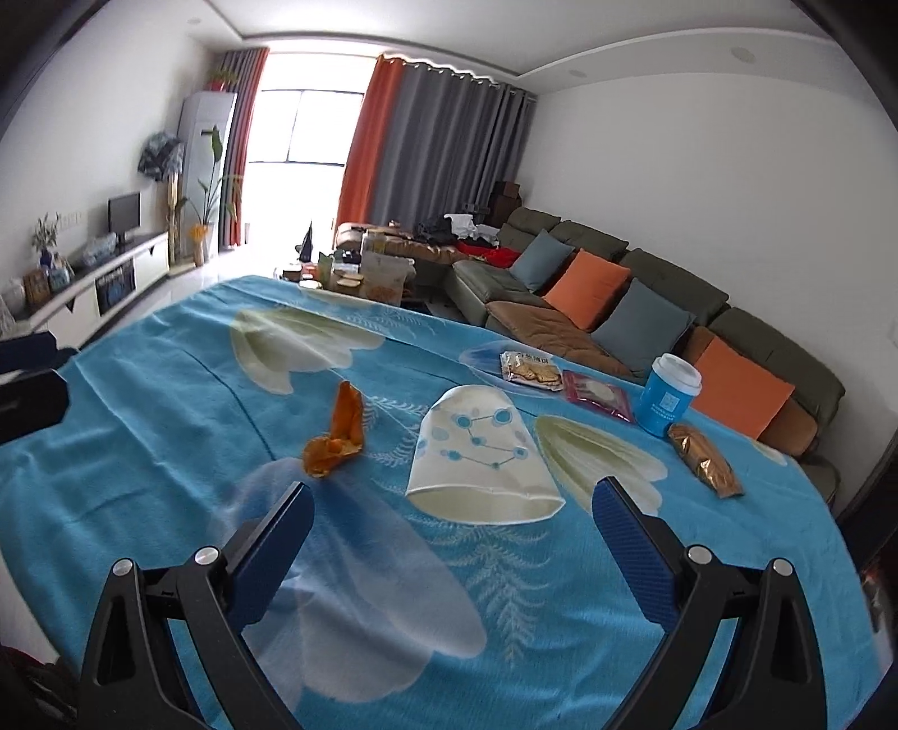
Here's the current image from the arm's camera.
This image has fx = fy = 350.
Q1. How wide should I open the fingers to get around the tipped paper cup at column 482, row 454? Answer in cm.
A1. 7.8

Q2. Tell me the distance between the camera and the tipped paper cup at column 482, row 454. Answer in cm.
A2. 19.2

